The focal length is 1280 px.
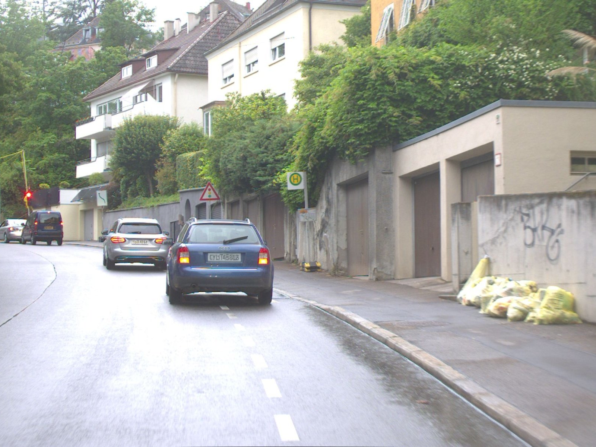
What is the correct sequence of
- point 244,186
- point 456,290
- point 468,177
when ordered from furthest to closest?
point 244,186 → point 468,177 → point 456,290

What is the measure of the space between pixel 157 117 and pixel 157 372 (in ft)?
189

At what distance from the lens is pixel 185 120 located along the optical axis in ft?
226

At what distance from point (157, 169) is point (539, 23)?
143ft

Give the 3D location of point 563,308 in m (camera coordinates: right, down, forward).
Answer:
(3.13, 1.00, 15.08)

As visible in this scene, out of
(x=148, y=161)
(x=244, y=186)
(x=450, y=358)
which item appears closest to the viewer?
(x=450, y=358)

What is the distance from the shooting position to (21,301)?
2156 cm

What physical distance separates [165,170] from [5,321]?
5474 centimetres

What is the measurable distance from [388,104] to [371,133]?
0.91 metres

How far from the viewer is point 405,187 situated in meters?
27.9

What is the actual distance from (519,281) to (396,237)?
1096 cm

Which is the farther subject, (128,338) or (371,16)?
(371,16)

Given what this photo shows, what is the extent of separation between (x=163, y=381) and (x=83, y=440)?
3.05 meters

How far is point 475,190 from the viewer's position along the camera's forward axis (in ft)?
79.2

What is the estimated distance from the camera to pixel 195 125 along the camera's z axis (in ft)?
216

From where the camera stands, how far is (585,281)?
1524 cm

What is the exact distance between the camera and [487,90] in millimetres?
27741

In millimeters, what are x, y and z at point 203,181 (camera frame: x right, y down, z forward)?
(-4460, -1949, 60149)

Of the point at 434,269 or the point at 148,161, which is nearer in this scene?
the point at 434,269

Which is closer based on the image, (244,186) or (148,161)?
(244,186)

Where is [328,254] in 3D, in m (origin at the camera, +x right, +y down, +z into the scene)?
(0.82, 0.84, 34.35)

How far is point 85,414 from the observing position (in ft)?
30.8

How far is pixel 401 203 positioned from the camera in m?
28.0
